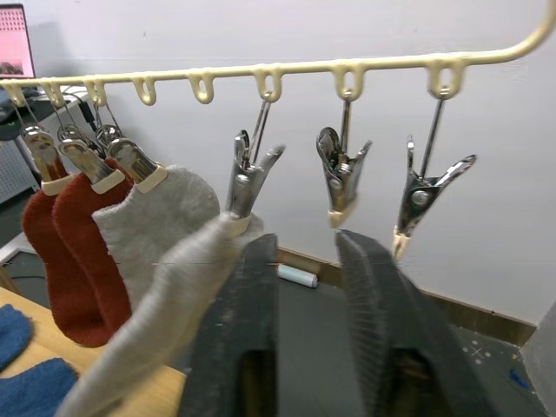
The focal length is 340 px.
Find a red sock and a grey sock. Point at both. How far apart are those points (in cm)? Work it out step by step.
Red sock: at (78, 201), depth ≈ 22.7 cm
Grey sock: at (140, 228), depth ≈ 23.1 cm
Gap across the image ≈ 4.4 cm
Depth gap = 23.1 − 22.7 = 0.4 cm
Distance = √(gap across the image² + depth gap²) = √(4.4² + 0.4²) = 4.4 cm
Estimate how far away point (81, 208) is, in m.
0.229
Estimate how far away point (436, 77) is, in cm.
15.4
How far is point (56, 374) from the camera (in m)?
0.294
